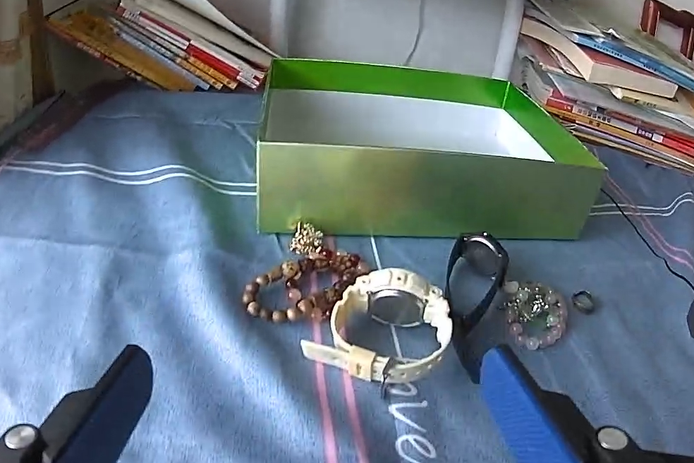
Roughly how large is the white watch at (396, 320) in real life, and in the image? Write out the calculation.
Actual size ≈ 6.4 cm
Edge pixels: (350, 374), (429, 283)
Size in pixels = sqrt((429 - 350)^2 + (374 - 283)^2) = 121 px
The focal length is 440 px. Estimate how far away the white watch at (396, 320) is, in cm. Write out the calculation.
Distance from the camera = focal length * actual size / size in pixels = 440 * 6.4 / 121 = 23.3 cm
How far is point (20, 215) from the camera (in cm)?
30.7
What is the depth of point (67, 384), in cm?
19.6
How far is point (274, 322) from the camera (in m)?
0.247
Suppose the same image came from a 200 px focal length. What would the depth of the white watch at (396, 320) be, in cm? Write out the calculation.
Distance from the camera = focal length * actual size / size in pixels = 200 * 6.4 / 121 = 10.6 cm
